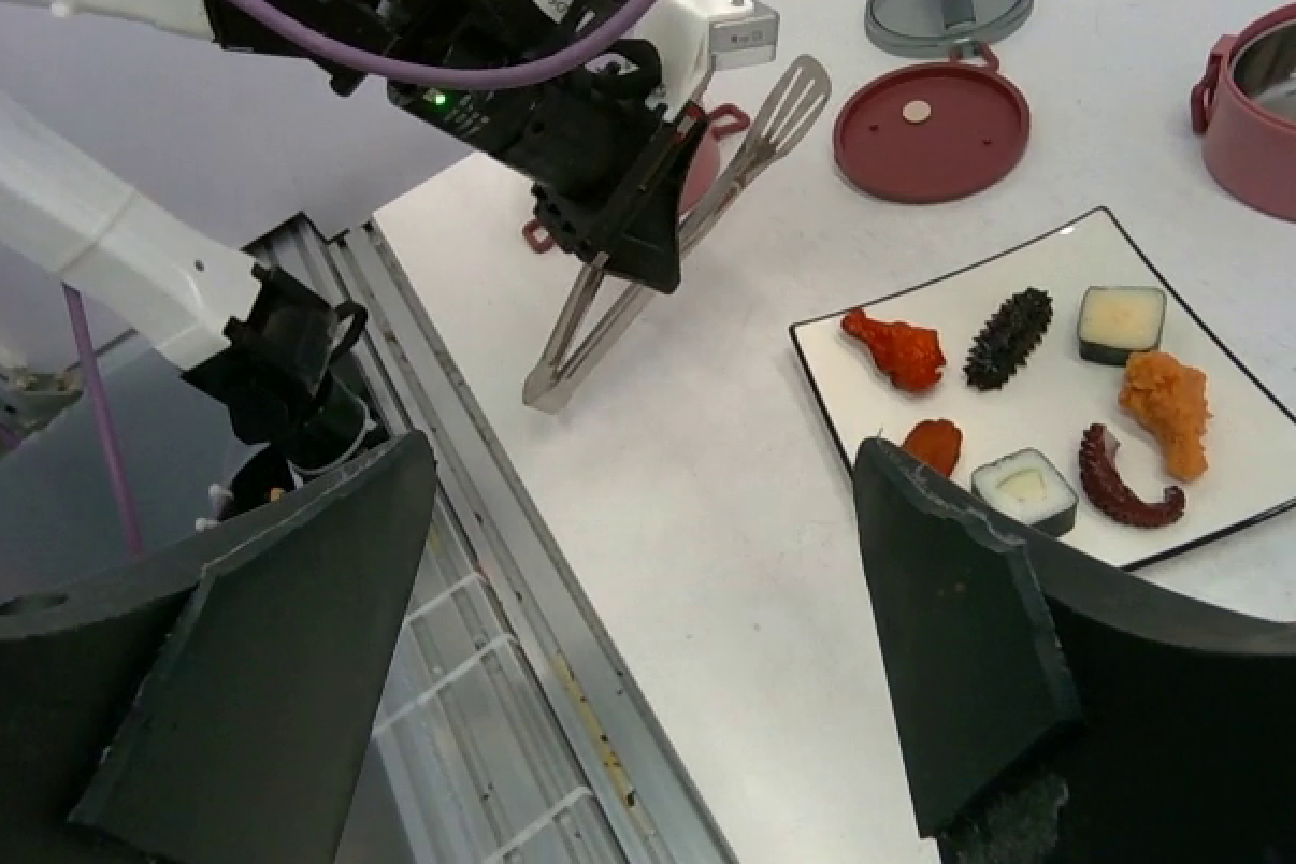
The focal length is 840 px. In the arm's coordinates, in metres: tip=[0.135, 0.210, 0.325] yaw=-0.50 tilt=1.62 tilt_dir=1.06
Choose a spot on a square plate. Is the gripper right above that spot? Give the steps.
Square plate: at (1271, 465)
Spot straight below the gripper: (856, 850)
Gap right in the picture ≈ 0.231 m
Gap up in the picture ≈ 0.158 m
Picture right, in the arm's axes = (cos(yaw), sin(yaw)) = (cos(-0.50), sin(-0.50)) = (0.878, -0.479)
Picture up, in the arm's axes = (-sin(yaw), cos(yaw)) = (0.479, 0.878)
Move = gap right · picture right + gap up · picture up = 0.231 · (0.878, -0.479) + 0.158 · (0.479, 0.878) = (0.278, 0.028) m
New position = tip + move = (0.135, 0.210) + (0.278, 0.028) = (0.413, 0.238) m
Length of the move = √(0.278² + 0.028²) = 0.279 m
Lined up (within 0.02 m)? 0.279 ≥ 0.02, so no
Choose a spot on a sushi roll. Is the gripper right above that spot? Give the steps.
Sushi roll: at (1024, 486)
Spot straight below the gripper: (856, 850)
Gap right in the picture ≈ 0.108 m
Gap up in the picture ≈ 0.150 m
Picture right, in the arm's axes = (cos(yaw), sin(yaw)) = (cos(-0.50), sin(-0.50)) = (0.878, -0.479)
Picture up, in the arm's axes = (-sin(yaw), cos(yaw)) = (0.479, 0.878)
Move = gap right · picture right + gap up · picture up = 0.108 · (0.878, -0.479) + 0.150 · (0.479, 0.878) = (0.167, 0.080) m
New position = tip + move = (0.135, 0.210) + (0.167, 0.080) = (0.302, 0.290) m
Length of the move = √(0.167² + 0.080²) = 0.185 m
Lined up (within 0.02 m)? 0.185 ≥ 0.02, so no
